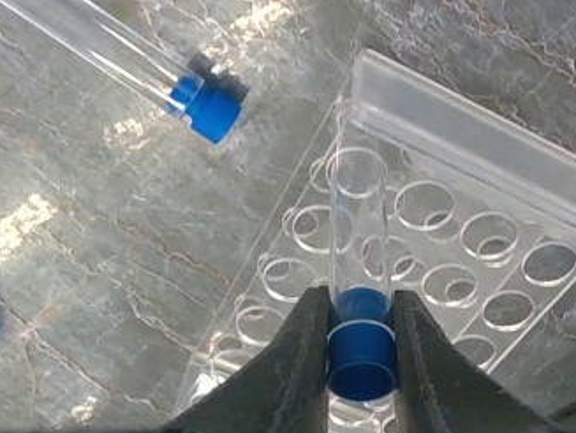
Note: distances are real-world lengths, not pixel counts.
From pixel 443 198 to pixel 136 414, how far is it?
15.0 cm

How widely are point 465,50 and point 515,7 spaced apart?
1.6 cm

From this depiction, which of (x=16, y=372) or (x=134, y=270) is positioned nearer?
(x=134, y=270)

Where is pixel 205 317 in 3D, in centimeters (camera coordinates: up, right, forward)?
(-3.4, -2.7, 24.0)

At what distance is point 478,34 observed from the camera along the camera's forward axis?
0.569ft

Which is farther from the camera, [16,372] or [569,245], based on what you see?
[16,372]

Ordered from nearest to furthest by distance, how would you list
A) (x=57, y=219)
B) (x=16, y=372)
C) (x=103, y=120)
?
(x=103, y=120) < (x=57, y=219) < (x=16, y=372)

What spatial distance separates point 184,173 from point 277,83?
0.041 meters

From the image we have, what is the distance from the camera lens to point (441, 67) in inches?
7.07

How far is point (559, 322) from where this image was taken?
0.744ft

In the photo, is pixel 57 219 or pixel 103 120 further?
pixel 57 219

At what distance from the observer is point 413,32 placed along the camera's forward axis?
0.175m

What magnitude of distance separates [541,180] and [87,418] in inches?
7.62

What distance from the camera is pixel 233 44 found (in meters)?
0.183

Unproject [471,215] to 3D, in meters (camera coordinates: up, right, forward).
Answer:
(0.000, 0.055, 0.203)

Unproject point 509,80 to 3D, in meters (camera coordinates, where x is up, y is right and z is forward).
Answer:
(0.037, 0.060, 0.179)

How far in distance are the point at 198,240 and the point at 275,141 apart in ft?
0.145

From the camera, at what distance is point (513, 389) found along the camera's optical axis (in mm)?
247

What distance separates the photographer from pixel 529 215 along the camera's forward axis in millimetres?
198

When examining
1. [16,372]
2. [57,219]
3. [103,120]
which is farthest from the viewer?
[16,372]

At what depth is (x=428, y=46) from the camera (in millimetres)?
177

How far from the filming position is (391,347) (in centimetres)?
12.3

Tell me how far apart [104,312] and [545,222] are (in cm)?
14.8
